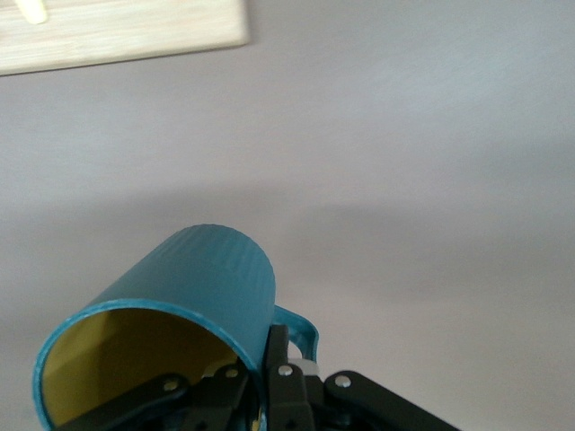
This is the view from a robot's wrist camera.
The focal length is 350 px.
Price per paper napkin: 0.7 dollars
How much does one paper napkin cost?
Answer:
0.7 dollars
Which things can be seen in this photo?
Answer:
A blue mug with a yellowish inside, black gripper fingers, and part of a pale wooden board on a grey surface.
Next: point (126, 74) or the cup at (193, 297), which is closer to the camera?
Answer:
I'd say the cup at (193, 297).
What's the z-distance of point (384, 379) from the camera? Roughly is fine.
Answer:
About 34 centimetres from the camera.
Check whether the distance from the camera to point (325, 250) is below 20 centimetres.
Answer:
No.
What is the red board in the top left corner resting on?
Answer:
The board is light wood-coloured, not red.
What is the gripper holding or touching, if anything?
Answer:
A blue mug
